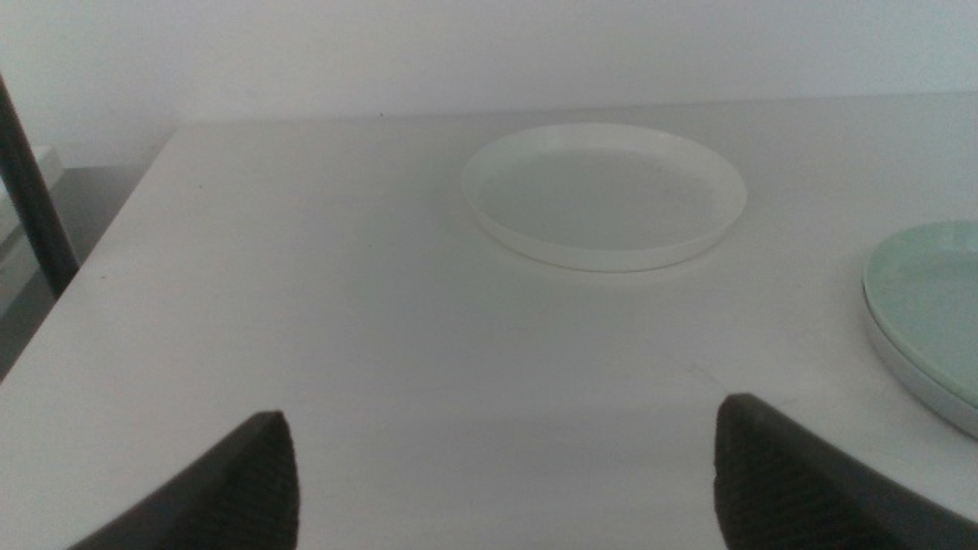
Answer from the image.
the dark pole near (19, 165) left/right of gripper: left
the dark pole near (19, 165) offset from fingertips along pointing direction (centimeters): 27.0
